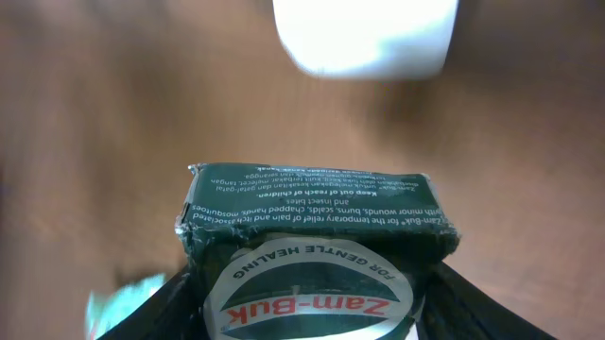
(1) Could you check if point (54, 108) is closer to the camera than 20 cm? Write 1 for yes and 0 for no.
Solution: 0
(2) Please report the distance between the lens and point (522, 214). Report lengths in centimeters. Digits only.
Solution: 16.5
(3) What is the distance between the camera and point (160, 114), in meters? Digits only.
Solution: 0.259
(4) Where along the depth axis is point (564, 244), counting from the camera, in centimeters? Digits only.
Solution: 15.9
